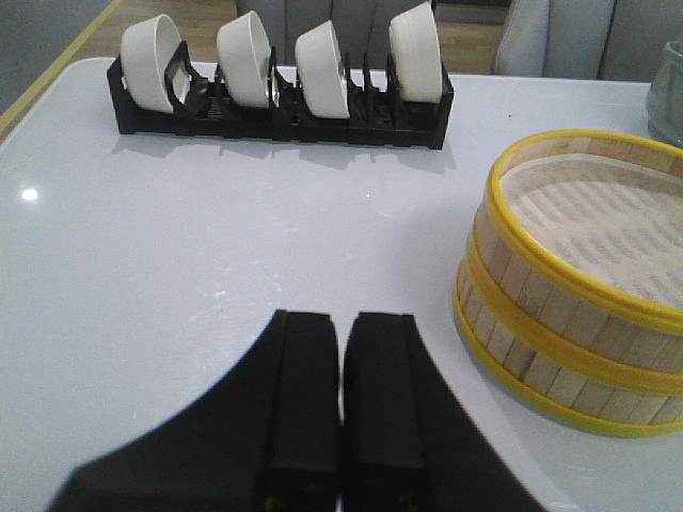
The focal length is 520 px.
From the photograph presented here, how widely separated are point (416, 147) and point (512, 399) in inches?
14.14

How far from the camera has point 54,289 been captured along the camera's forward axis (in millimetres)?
449

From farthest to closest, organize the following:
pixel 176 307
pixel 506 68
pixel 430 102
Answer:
pixel 506 68, pixel 430 102, pixel 176 307

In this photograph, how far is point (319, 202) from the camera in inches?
22.43

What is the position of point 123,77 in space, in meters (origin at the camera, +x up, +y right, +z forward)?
(0.180, -0.254, 0.612)

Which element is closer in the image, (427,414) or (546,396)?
(427,414)

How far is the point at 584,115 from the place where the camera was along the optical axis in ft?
2.507

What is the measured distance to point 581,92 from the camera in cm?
82.2

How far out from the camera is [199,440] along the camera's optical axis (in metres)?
0.072

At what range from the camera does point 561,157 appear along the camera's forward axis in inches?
18.20

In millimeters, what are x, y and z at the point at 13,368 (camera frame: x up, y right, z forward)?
(-100, -243, 389)

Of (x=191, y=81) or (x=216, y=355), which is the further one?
(x=191, y=81)

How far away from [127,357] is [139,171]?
0.256 meters

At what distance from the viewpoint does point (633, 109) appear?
2.590ft

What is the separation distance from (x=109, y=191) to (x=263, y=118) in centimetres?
20.2

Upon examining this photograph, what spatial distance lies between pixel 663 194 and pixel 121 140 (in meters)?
0.575

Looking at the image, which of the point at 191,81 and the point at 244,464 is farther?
the point at 191,81

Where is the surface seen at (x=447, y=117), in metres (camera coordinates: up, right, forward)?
(0.142, 0.130, 0.648)

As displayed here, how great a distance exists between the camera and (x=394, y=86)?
2.215 ft

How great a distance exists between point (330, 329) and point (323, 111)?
1.828 feet

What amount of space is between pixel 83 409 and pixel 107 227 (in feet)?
0.650

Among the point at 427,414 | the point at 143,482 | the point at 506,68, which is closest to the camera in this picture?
the point at 143,482

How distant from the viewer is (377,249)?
0.518 metres
